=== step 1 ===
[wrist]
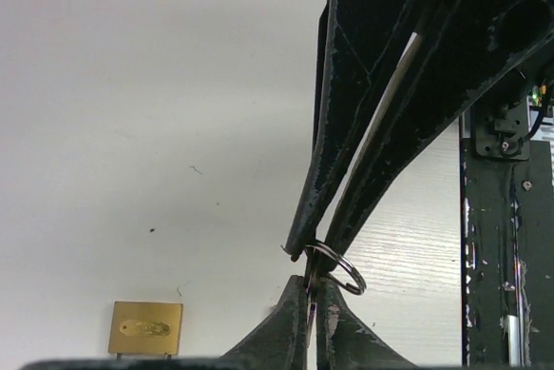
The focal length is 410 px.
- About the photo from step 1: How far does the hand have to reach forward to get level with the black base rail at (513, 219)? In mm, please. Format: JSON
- {"value_mm": 234}
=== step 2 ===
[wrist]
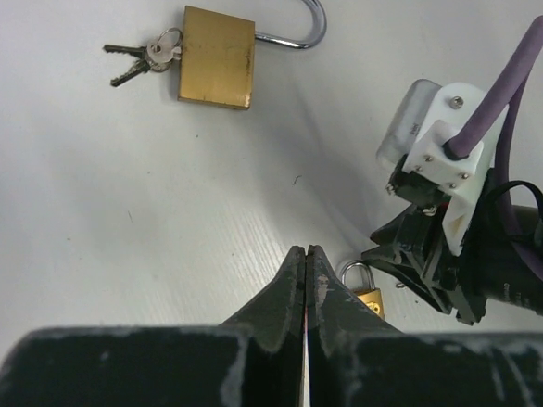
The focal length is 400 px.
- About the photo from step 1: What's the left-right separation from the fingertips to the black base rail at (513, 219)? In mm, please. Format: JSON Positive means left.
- {"left_mm": -233}
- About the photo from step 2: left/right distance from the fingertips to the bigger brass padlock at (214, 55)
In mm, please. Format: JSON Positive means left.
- {"left_mm": 65}
